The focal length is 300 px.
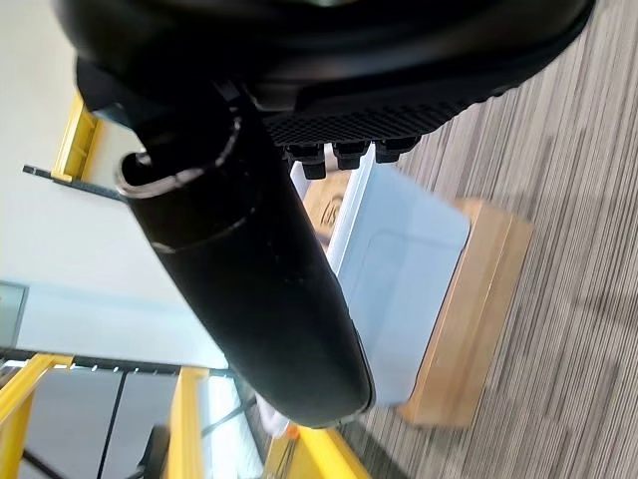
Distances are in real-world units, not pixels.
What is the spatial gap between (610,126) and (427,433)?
81.4 centimetres

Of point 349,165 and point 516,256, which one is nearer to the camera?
point 349,165

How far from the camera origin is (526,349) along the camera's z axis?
0.630m

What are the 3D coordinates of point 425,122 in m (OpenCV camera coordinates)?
(0.024, -0.028, 0.065)

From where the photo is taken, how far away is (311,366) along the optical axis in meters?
0.071

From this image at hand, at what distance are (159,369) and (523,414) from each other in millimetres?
996

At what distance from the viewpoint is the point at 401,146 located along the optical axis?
0.101 metres

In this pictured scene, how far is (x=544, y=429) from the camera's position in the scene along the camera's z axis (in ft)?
1.856

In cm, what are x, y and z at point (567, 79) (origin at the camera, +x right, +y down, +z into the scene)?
(59.3, -40.0, 69.9)

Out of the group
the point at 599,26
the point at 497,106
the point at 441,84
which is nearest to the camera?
the point at 441,84

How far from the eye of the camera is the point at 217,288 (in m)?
0.058

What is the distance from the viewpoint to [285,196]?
58 mm

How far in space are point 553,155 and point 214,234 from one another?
34.37 inches

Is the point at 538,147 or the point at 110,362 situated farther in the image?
the point at 110,362

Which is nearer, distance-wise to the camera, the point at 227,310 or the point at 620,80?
the point at 227,310

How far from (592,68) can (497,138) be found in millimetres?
229

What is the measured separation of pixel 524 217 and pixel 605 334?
0.958 feet

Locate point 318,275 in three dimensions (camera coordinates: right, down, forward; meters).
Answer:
(0.000, 0.006, 0.065)

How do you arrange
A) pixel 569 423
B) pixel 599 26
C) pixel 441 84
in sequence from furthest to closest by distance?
pixel 599 26 > pixel 569 423 > pixel 441 84

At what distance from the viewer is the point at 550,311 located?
61.1 cm

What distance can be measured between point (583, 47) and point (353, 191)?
28.02 inches

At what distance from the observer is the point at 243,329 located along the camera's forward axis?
0.064 metres

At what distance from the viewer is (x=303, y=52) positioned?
0.150 ft
